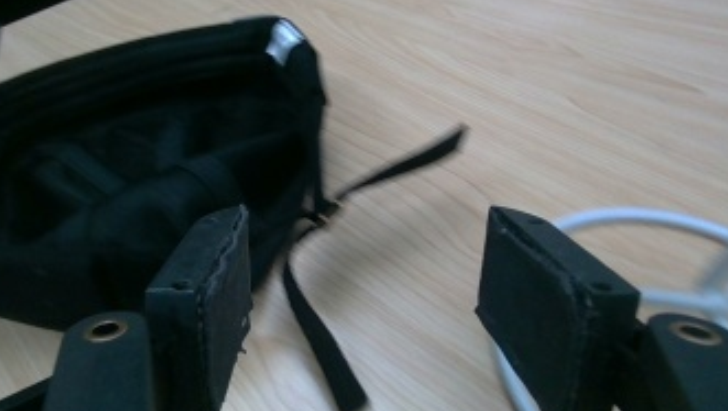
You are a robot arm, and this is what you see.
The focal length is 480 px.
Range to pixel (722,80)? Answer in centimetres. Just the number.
30.1
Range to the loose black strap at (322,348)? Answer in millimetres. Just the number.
184
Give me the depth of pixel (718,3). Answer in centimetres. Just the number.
36.8
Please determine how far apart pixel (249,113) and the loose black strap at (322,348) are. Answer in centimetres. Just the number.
15.9
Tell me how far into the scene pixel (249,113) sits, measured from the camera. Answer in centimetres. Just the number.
28.5
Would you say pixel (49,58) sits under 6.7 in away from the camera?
No
